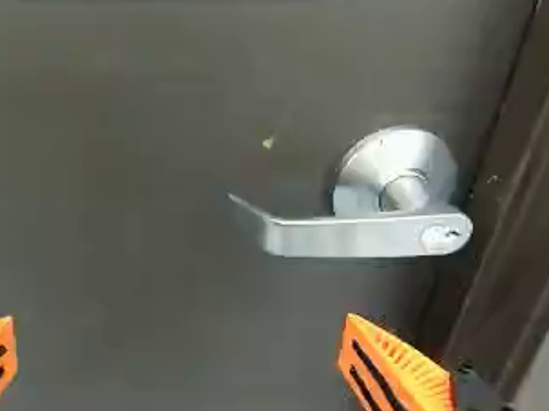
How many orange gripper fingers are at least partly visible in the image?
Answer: Two orange gripper fingers are at least partly visible.
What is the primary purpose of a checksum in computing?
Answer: A checksum is used to detect errors in data that has been stored or transmitted.
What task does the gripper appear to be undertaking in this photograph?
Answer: Opening a door
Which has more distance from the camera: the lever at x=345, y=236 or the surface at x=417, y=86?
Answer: surface at x=417, y=86
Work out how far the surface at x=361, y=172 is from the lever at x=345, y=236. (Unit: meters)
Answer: 0.068
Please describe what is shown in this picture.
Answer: The picture shows a dark door with a silver lever handle containing a keyhole, a dark frame on the right, and two orange gripper fingers near the lower edge.
